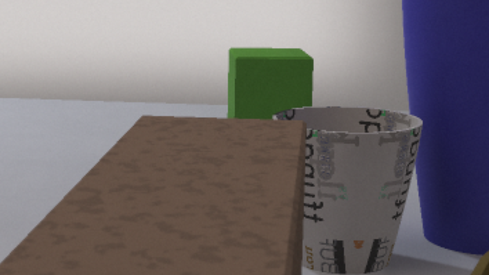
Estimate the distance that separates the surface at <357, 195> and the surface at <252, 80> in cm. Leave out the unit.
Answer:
24.3
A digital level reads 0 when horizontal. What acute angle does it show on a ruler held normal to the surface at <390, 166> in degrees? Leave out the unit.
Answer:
8
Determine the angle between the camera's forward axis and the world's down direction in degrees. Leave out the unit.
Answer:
79
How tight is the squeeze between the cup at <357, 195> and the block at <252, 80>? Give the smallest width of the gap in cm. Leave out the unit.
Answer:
19.6
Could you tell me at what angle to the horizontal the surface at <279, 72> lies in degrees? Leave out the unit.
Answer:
90
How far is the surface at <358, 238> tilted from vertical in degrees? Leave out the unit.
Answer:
11
